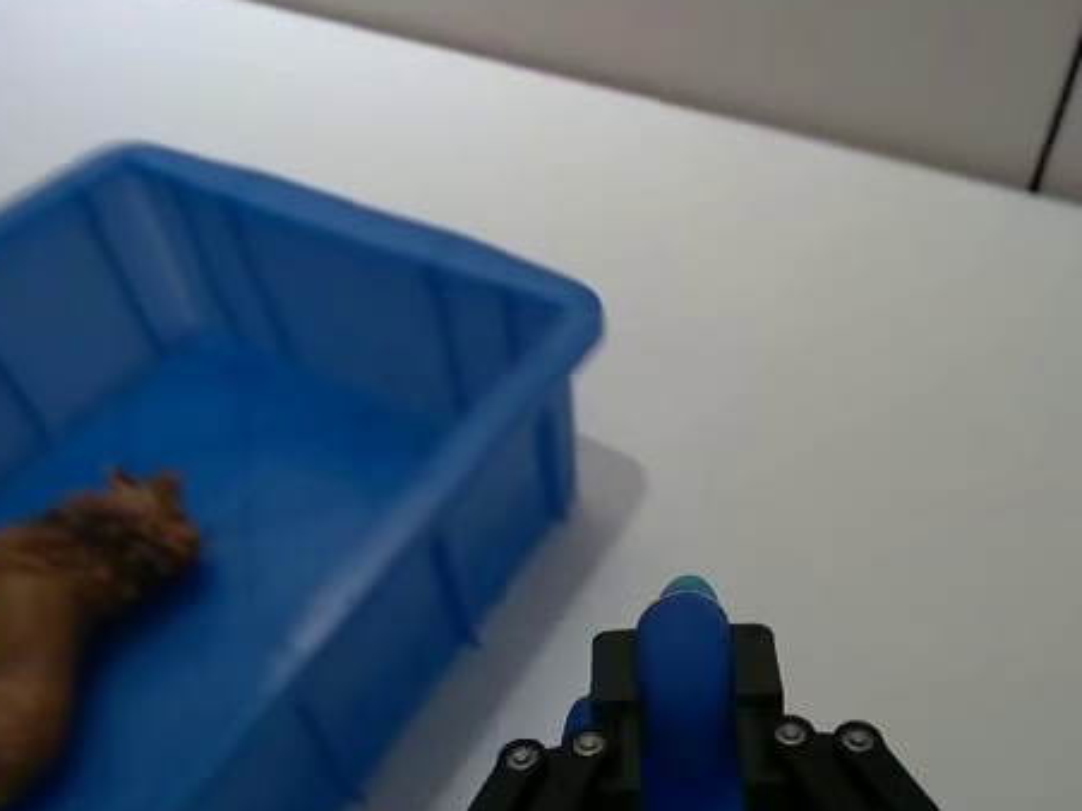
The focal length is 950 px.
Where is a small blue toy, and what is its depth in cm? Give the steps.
Location: (687, 728)
Endpoints: (643, 714), (735, 711)
Size in pixels = sqrt((735 - 643)**2 + (714 - 711)**2) = 92 px
Physical size ~ 1.5 cm
Depth = focal length * physical size / size in pixels = 950 * 1.5 / 92 = 15.5 cm
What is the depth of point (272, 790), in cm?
18.5
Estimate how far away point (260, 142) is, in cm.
43.0
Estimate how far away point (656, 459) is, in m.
0.303
